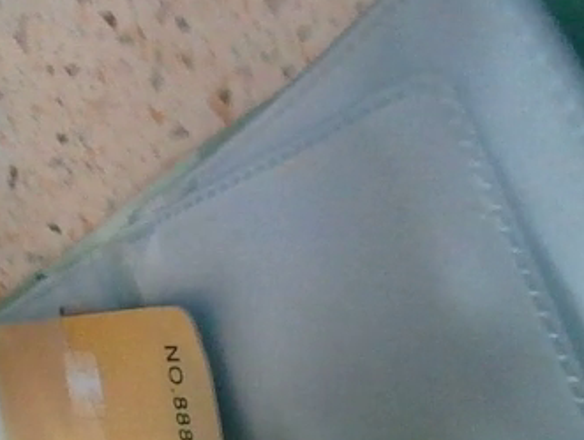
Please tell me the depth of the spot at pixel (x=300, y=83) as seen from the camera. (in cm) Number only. 8.7
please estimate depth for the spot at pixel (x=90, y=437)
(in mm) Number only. 108
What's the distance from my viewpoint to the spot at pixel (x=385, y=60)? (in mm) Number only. 81
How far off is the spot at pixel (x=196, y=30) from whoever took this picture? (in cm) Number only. 9.6
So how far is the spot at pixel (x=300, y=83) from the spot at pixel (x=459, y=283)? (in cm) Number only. 3.1
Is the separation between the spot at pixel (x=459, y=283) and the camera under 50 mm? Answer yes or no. No.
